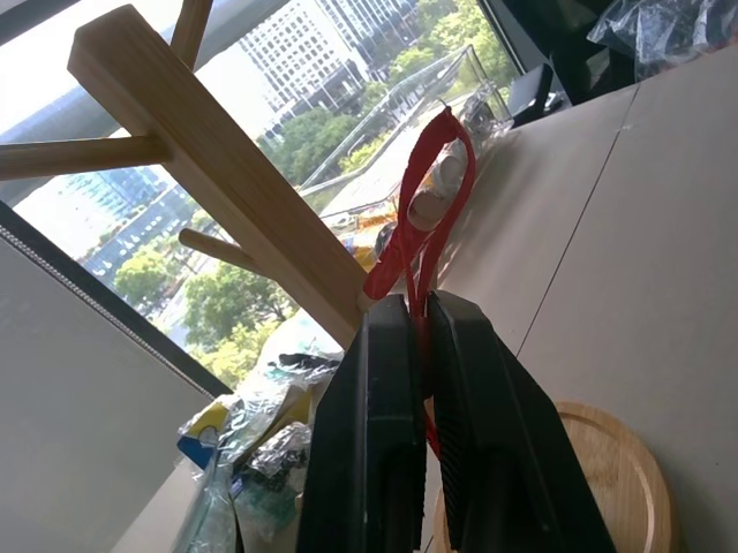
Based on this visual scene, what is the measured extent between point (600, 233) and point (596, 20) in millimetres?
848

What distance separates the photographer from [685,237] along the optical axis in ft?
0.97

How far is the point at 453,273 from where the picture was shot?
0.45m

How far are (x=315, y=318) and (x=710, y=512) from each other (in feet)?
0.60

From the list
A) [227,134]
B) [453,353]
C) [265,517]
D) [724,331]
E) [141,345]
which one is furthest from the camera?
[141,345]

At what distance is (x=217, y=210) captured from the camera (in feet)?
0.61

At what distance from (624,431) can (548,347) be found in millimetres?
91

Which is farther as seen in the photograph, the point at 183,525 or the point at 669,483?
the point at 183,525

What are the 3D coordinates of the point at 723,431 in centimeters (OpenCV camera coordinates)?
(16.1, 6.8, 20.0)

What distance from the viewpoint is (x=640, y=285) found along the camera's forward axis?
291 mm

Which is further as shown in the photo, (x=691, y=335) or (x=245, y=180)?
(x=691, y=335)

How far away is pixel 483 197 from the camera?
0.52 meters

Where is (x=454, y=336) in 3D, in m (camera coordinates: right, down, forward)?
(0.015, 0.010, 0.075)

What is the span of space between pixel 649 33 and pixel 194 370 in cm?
107.6

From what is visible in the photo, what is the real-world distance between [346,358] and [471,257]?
389 mm

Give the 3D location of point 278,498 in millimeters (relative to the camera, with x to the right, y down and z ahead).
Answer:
(-70, 178, 368)

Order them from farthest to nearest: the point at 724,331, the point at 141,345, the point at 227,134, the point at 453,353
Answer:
the point at 141,345, the point at 724,331, the point at 227,134, the point at 453,353

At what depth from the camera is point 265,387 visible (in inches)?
18.62

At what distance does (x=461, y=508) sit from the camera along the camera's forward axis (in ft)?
0.22

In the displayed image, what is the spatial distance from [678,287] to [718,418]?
9.4 centimetres

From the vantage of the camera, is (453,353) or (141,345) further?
(141,345)

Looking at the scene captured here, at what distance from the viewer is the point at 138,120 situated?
0.16 m

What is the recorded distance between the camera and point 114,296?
779 millimetres
